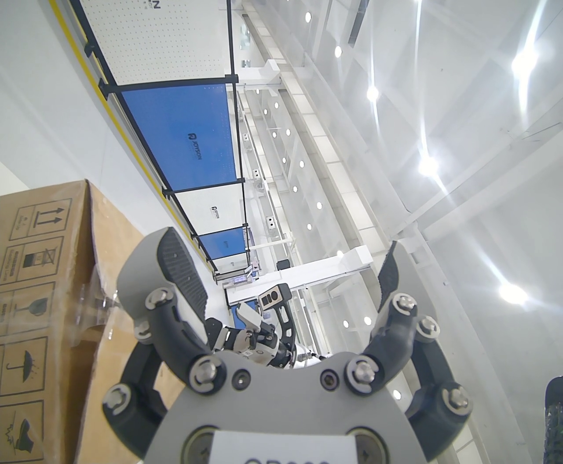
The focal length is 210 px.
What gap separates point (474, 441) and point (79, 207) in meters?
11.862

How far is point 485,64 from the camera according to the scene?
4.753 metres

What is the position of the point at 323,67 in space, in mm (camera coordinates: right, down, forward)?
(1668, -7749, 9582)

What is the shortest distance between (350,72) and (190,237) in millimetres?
9135

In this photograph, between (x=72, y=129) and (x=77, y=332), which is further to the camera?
(x=72, y=129)

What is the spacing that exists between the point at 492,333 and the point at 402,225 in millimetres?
4357

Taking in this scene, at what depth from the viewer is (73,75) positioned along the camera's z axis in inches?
50.97

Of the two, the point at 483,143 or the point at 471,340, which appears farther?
the point at 471,340

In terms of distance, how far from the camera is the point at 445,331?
7.429m

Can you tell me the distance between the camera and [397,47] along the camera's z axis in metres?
6.661

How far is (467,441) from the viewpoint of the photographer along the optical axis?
6.384 metres

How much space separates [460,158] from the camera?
19.293 feet

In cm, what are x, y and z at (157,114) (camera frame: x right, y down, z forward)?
(-131.2, -117.6, 203.9)

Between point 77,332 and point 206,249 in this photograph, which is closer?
point 77,332

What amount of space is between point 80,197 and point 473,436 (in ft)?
38.873

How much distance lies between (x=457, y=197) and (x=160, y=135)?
7681mm

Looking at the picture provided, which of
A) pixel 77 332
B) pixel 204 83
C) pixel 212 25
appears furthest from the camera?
pixel 204 83

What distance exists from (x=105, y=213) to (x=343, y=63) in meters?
11.309

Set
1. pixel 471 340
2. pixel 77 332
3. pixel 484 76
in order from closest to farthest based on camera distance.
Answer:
pixel 77 332, pixel 484 76, pixel 471 340

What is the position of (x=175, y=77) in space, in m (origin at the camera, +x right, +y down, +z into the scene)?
(-1.004, -1.381, 1.801)

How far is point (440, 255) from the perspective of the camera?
23.409 ft

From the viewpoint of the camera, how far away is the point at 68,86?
1.239m

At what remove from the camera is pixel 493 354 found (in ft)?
19.923
